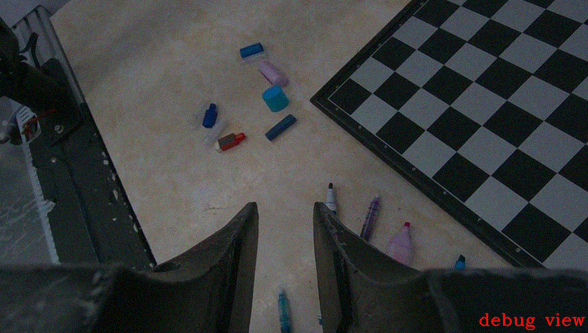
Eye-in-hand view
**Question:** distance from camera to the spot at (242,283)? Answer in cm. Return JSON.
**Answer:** {"estimate_cm": 9.5}

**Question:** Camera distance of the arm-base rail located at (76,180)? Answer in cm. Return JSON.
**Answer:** {"estimate_cm": 44.4}

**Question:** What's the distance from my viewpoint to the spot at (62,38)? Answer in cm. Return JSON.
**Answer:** {"estimate_cm": 59.3}

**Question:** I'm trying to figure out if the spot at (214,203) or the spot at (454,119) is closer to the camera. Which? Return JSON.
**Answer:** {"estimate": "spot at (454,119)"}

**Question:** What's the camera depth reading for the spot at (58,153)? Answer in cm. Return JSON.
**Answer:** {"estimate_cm": 47.3}

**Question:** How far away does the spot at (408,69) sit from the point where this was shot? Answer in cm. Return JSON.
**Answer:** {"estimate_cm": 32.9}

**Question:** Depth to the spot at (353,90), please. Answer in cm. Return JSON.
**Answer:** {"estimate_cm": 34.0}

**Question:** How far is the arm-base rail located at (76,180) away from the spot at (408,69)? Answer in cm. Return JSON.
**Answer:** {"estimate_cm": 48.4}

